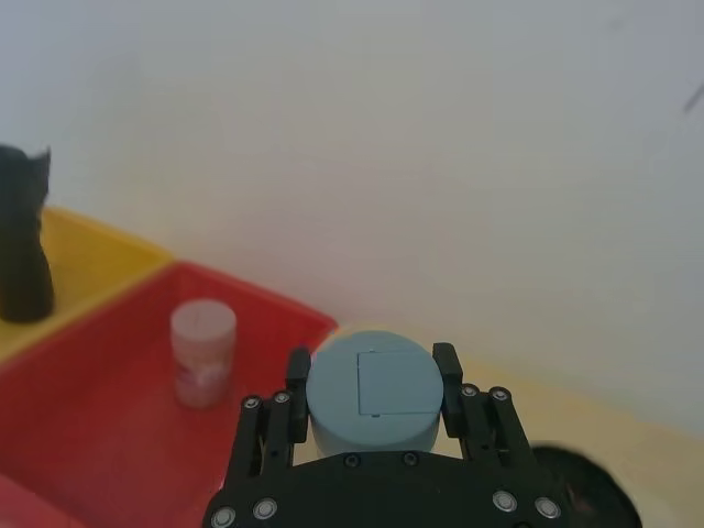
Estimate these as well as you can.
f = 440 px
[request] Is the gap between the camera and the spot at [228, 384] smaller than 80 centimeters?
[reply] yes
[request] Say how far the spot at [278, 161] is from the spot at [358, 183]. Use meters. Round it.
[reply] Approximately 0.09 meters.
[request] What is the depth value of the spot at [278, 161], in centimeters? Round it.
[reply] Maybe 44 centimeters.
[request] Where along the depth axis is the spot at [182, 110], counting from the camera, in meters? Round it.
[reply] That's 0.46 meters.
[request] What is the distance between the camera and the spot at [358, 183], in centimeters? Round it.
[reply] The camera is 42 centimeters from the spot at [358, 183].
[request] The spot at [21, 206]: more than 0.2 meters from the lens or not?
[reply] yes
